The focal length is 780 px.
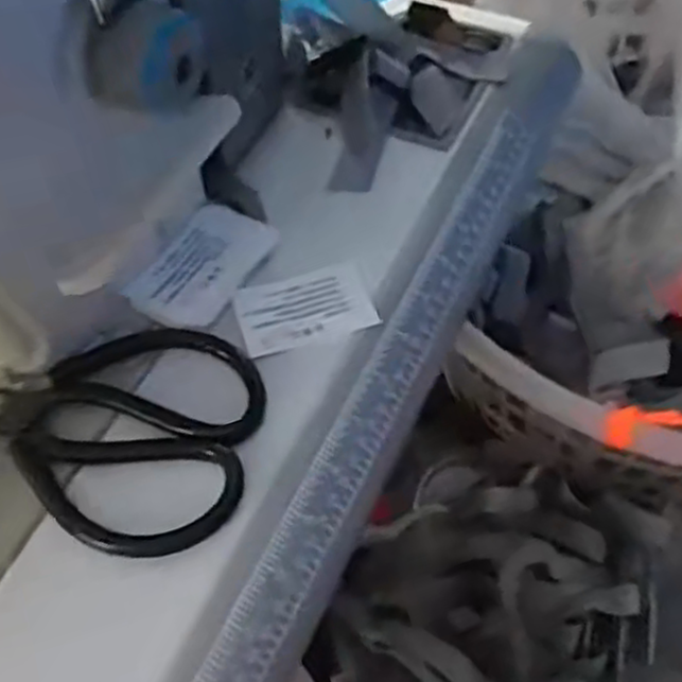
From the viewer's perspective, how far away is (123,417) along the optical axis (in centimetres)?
35.1

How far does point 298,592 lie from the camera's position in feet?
1.078

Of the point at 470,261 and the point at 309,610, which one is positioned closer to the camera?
the point at 309,610

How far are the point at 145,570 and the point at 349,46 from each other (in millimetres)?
320

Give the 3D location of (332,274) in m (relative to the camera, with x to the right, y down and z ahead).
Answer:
(-0.004, -0.034, 0.398)

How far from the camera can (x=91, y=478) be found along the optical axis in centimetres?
33.6

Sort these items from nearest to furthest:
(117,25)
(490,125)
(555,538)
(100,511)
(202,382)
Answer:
(117,25)
(100,511)
(202,382)
(490,125)
(555,538)

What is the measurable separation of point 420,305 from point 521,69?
0.585 feet

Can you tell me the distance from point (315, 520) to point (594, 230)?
1.230 ft

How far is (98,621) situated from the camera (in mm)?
404

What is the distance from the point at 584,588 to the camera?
0.636 metres

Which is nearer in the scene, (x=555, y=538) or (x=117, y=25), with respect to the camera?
(x=117, y=25)

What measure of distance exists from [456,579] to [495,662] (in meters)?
0.067

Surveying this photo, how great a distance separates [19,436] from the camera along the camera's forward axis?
34.2cm

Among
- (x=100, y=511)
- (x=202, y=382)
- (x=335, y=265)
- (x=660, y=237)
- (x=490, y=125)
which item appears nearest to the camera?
(x=100, y=511)

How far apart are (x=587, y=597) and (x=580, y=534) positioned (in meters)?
0.048

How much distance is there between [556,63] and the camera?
49.8 cm

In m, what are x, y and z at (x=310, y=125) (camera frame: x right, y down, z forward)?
(-0.018, -0.127, 0.455)

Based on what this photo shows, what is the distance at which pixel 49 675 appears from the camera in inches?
15.02

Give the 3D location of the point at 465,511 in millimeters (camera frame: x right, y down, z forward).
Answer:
(104, 143, 669)

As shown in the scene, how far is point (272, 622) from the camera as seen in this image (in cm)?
31.8

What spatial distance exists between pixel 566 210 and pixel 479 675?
38.2 centimetres

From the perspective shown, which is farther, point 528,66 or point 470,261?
point 528,66
